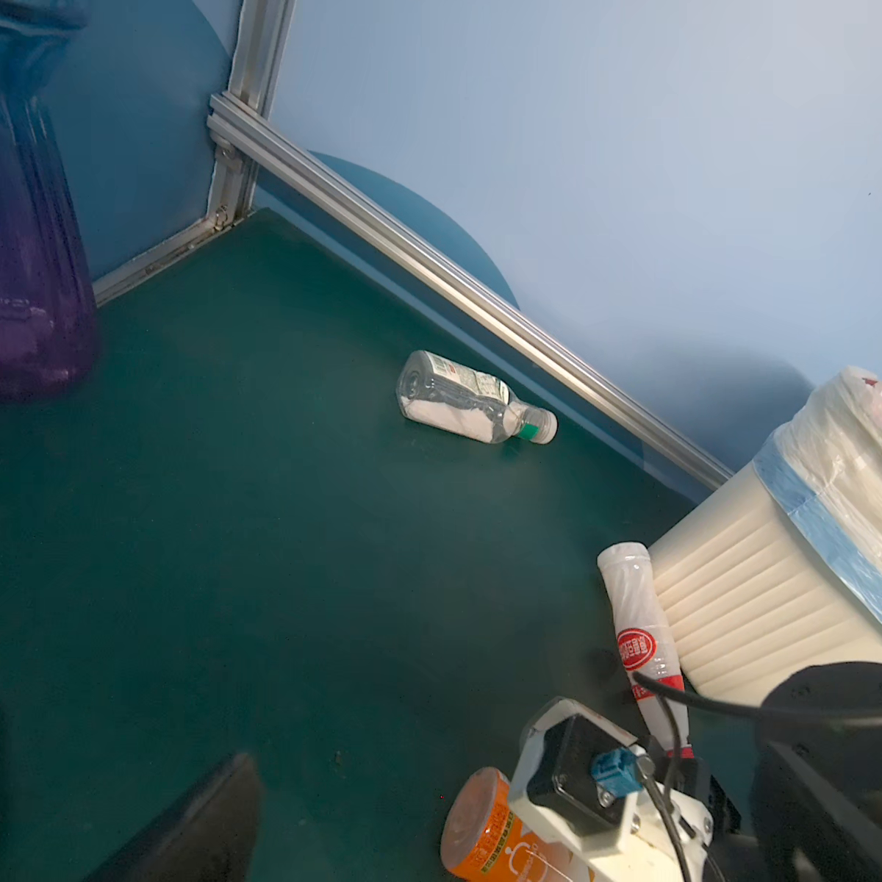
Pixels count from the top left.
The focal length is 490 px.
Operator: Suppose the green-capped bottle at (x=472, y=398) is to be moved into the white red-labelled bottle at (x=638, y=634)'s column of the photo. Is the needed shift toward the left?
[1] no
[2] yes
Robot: 1
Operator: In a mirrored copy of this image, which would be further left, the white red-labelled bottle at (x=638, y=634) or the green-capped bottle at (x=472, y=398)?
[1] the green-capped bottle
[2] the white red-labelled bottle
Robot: 2
